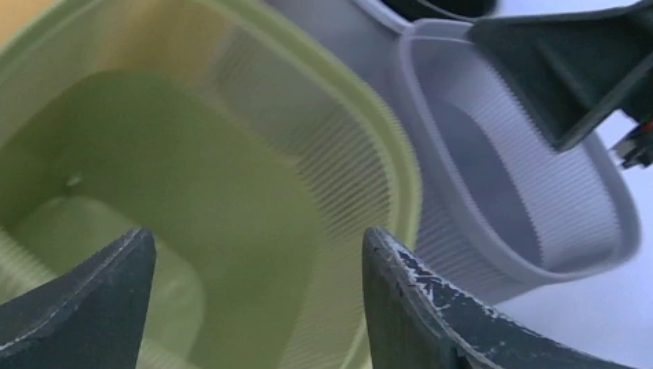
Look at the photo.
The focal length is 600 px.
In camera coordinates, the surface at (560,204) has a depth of 24.2 inches.
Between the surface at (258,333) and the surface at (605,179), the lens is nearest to the surface at (258,333).
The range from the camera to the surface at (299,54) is 16.4 inches.
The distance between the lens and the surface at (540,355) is 3.0 inches.
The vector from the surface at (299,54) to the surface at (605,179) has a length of 13.4 inches.
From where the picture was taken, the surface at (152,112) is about 19.1 inches away.
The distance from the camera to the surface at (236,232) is 21.8 inches.
